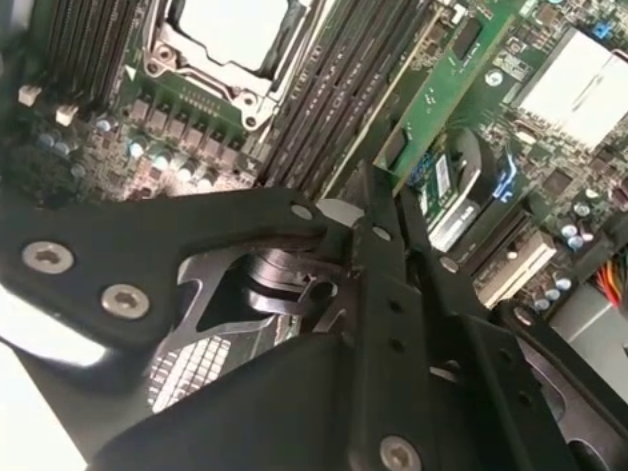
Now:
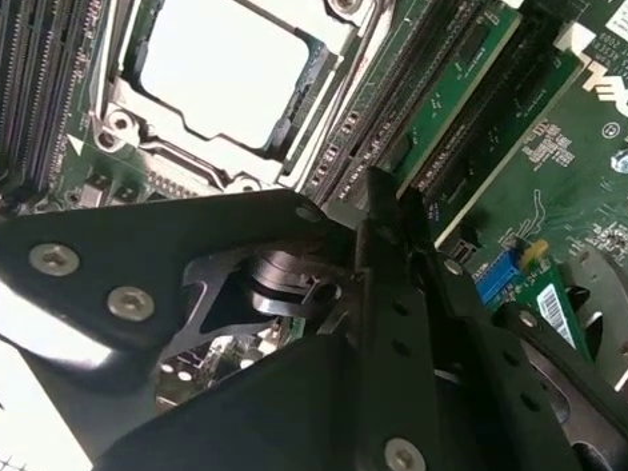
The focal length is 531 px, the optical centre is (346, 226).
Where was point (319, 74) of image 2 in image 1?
[295, 19]
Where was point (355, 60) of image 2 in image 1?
[317, 10]
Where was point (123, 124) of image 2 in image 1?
[166, 55]
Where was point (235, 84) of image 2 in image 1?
[241, 26]
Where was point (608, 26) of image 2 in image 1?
out of view
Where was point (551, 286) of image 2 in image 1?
[443, 156]
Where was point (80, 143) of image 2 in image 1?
[133, 71]
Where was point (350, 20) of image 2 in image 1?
out of view
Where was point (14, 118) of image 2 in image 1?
[89, 53]
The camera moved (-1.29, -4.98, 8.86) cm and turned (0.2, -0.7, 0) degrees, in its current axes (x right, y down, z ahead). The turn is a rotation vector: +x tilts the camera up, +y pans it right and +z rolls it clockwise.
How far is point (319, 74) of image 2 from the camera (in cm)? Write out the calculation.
In image 1: (295, 19)
Lens distortion: small
Without the rotation = (295, 19) rotated by (-0.2, 0.7, 0) degrees = (302, 21)
Shift in y = 21 - 74 = -53 px
Pixels from centre = 21 - 226 = -205 px
Depth = (focal length * move down - pixels from centre * move ahead) / shift = (531 * (-4.98) - (-205) * 8.86) / (-53) = (-2644.38 - (-1816.3)) / (-53) = -828.08 / (-53) = 15.6 cm
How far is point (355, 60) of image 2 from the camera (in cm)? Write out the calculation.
In image 1: (317, 10)
Lens distortion: small
Without the rotation = (317, 10) rotated by (-0.2, 0.7, 0) degrees = (324, 12)
Shift in y = 12 - 60 = -48 px
Pixels from centre = 12 - 226 = -214 px
Depth = (focal length * move down - pixels from centre * move ahead) / shift = (531 * (-4.98) - (-214) * 8.86) / (-48) = (-2644.38 - (-1896.04)) / (-48) = -748.34 / (-48) = 15.6 cm
